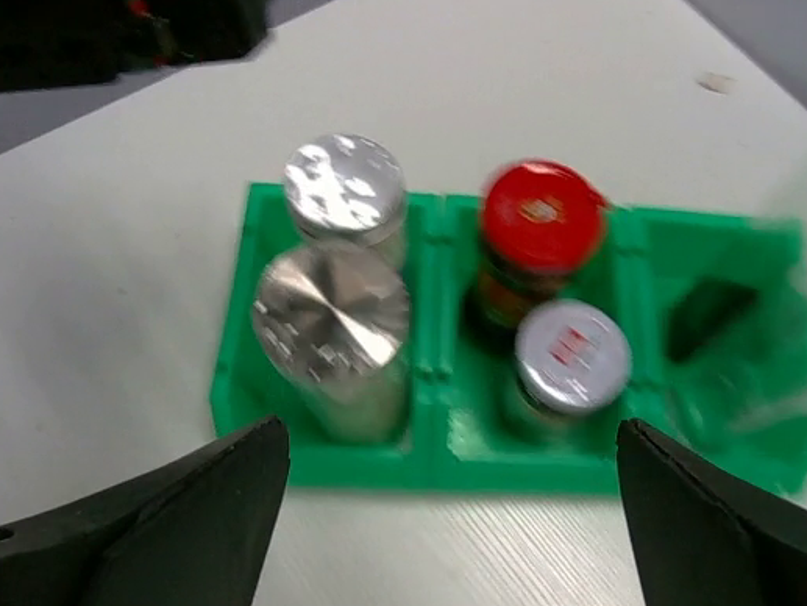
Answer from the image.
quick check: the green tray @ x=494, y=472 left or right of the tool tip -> right
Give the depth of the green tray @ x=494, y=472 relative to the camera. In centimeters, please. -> 36.2 centimeters
